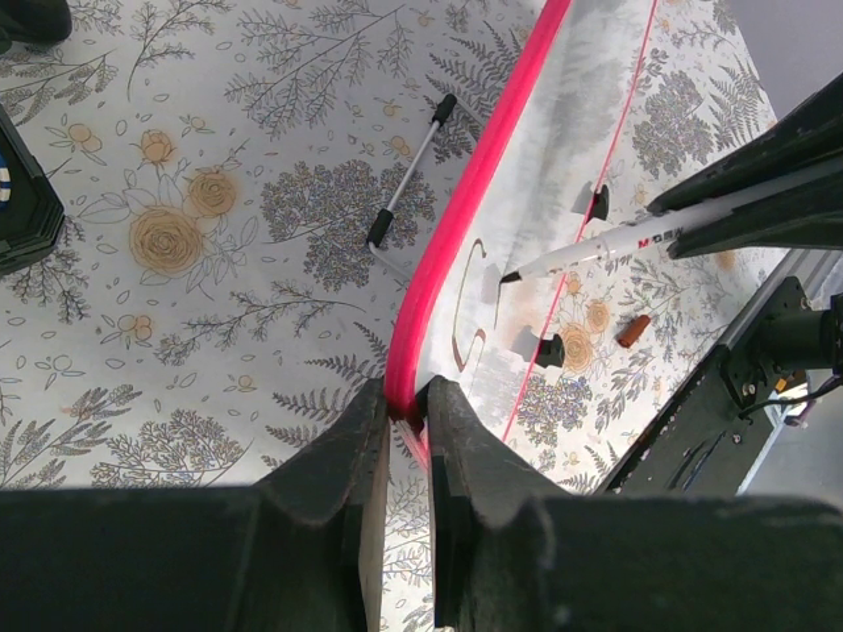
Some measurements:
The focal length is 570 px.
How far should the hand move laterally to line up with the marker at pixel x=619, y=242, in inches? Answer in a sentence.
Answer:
I need to move sideways to line up with the marker at pixel x=619, y=242, and the move is 2.6 in to the right.
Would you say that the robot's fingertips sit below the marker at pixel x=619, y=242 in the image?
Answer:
Yes.
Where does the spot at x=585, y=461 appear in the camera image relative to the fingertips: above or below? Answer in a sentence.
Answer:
In the camera image, the spot at x=585, y=461 is below the fingertips.
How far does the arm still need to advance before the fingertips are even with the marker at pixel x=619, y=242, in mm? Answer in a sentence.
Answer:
Only counting the approach direction, the marker at pixel x=619, y=242 is forward of the fingertip plane by 55 mm.
